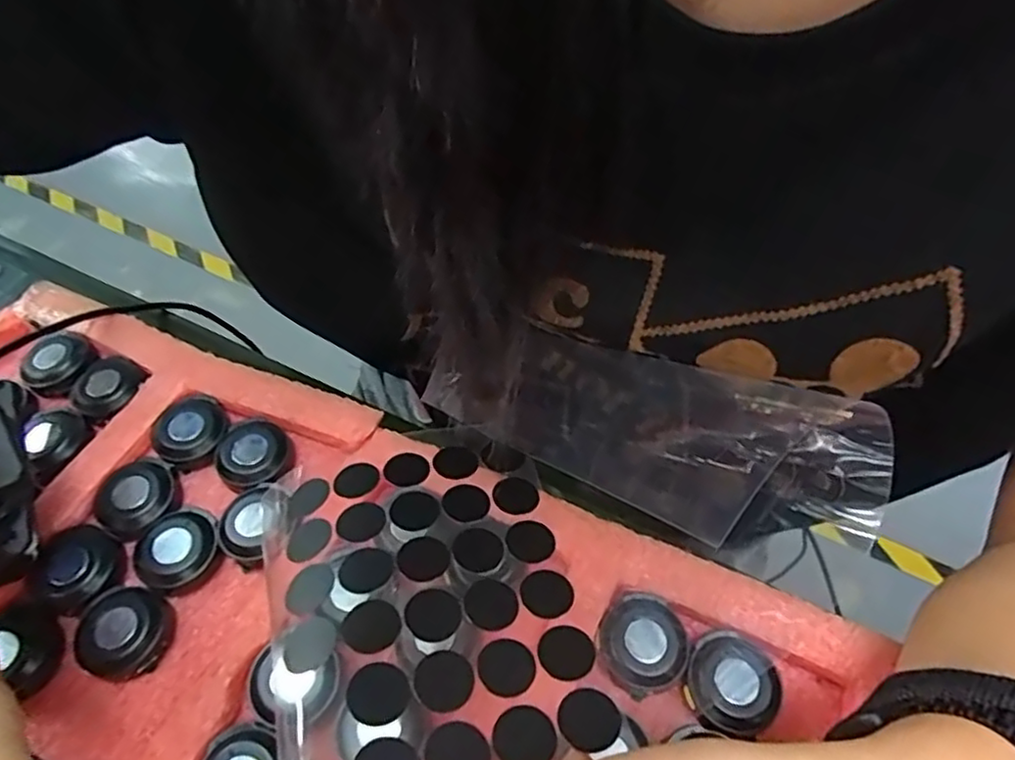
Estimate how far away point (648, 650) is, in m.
0.21
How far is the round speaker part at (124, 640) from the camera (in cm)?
22.2
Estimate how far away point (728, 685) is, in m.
0.20
